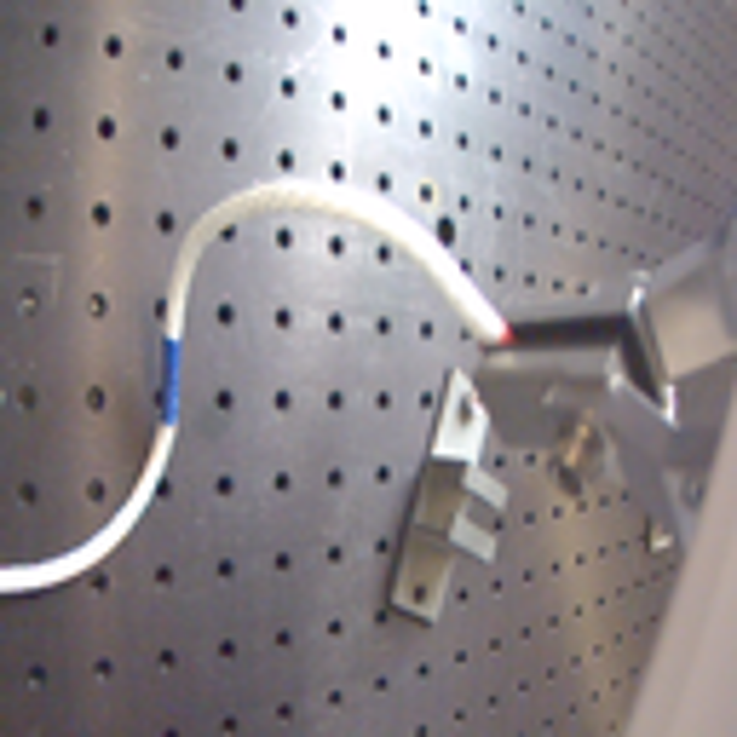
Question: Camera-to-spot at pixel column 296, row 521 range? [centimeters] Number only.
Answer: 24.4

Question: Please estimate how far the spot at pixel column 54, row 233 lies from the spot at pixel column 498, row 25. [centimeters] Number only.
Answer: 24.9

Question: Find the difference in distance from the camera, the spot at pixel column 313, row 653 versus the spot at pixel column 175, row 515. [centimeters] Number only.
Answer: 3.2

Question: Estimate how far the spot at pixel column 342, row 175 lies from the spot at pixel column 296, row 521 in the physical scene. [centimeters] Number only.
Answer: 11.4

